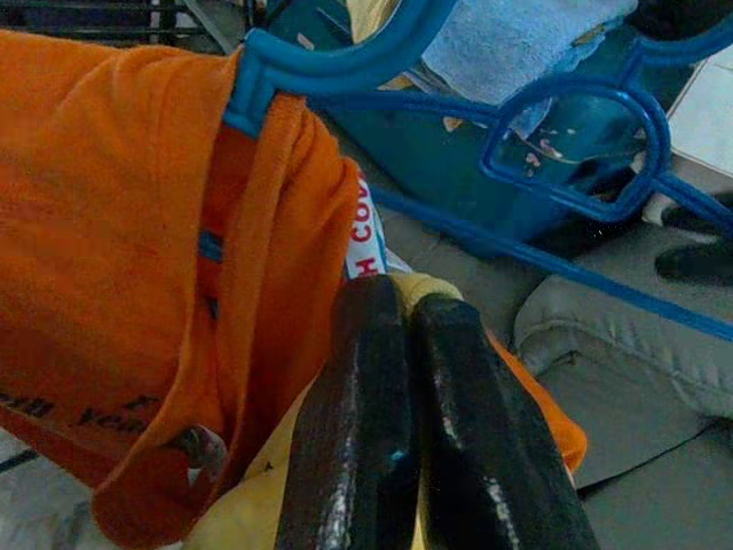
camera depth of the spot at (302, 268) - 12.5cm
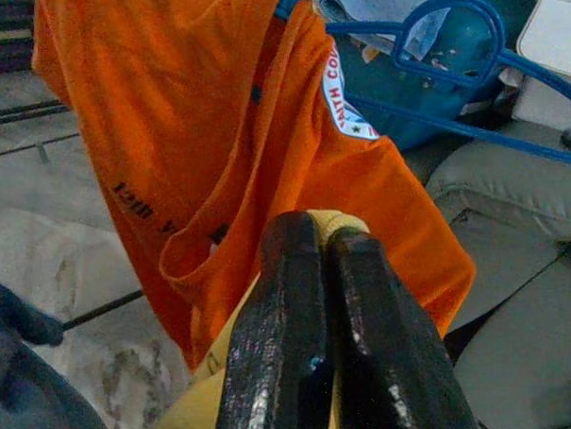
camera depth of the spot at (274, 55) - 22.8cm
